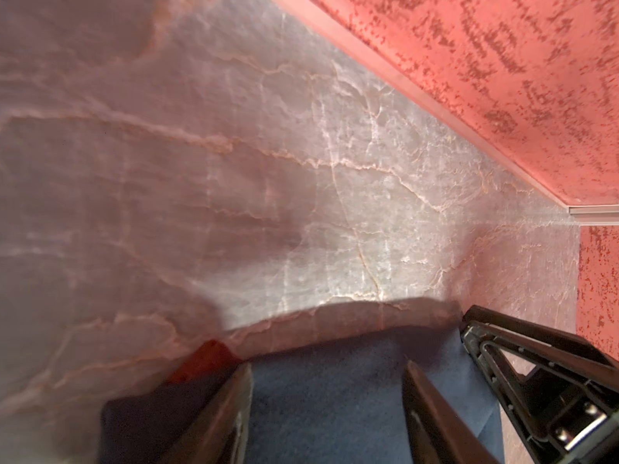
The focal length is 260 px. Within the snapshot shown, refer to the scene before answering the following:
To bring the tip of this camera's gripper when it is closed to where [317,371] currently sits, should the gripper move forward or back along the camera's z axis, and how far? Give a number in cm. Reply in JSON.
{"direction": "forward", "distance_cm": 2.9}

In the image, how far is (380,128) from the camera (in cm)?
15.3

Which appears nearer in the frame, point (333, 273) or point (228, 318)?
point (228, 318)

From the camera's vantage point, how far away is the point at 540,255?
0.329m

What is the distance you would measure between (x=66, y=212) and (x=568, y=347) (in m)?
0.299

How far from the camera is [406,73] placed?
0.630ft

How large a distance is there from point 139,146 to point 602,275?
2.483ft

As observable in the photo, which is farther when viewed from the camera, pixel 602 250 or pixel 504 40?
pixel 602 250

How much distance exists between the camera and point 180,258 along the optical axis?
9.7 centimetres

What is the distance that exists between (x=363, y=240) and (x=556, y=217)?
1.354ft

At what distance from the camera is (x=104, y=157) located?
84mm

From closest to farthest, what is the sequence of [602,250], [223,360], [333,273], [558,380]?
[223,360] → [333,273] → [558,380] → [602,250]

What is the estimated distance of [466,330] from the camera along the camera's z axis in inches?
7.50

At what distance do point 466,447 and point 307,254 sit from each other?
0.086 metres

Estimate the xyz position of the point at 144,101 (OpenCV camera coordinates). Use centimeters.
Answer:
(-5.4, -4.1, 9.0)

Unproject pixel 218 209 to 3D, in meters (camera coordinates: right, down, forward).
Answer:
(-0.035, -0.008, 0.103)

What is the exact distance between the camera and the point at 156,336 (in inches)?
3.66

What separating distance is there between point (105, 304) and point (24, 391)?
26mm

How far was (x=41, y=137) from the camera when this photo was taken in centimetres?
7.7

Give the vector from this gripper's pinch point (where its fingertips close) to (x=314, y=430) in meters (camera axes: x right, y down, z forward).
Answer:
(-0.004, 0.036, 0.026)

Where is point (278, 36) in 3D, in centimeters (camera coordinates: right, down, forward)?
(-1.3, -8.1, 11.5)

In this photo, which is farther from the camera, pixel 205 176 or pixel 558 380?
pixel 558 380

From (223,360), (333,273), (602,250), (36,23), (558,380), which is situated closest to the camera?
(36,23)

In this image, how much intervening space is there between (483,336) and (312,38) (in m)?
0.212

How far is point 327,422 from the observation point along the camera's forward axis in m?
0.125

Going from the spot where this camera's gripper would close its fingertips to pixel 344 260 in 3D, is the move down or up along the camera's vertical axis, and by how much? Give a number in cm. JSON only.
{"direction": "up", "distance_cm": 3.5}

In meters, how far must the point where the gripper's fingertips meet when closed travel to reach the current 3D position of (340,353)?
0.041
